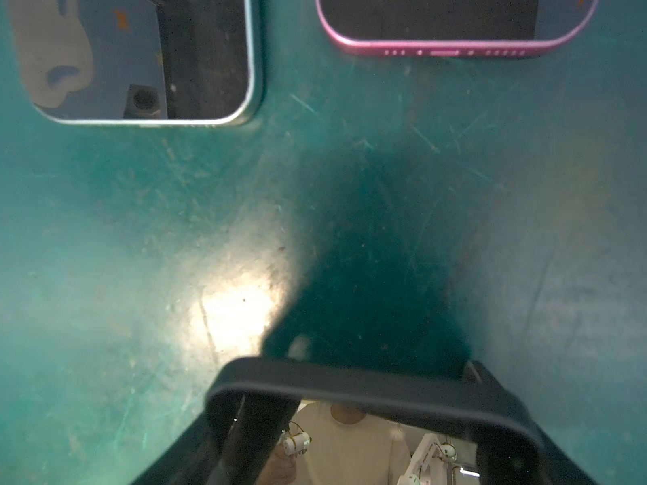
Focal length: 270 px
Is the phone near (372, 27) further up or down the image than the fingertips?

up

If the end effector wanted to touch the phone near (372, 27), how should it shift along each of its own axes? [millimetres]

right 6 / up 98 / forward 27

